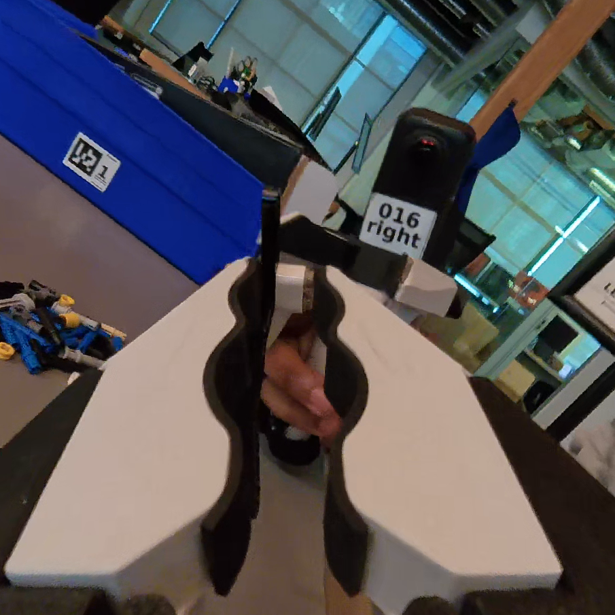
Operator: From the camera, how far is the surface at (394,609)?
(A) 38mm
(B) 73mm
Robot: (B)
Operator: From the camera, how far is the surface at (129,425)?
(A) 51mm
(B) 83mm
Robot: (B)
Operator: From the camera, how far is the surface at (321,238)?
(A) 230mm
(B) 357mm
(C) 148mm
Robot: (A)
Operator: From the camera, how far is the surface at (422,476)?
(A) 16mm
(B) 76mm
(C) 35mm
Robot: (B)
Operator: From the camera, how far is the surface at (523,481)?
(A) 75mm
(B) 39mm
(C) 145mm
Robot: (A)
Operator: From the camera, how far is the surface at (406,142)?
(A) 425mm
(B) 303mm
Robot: (B)
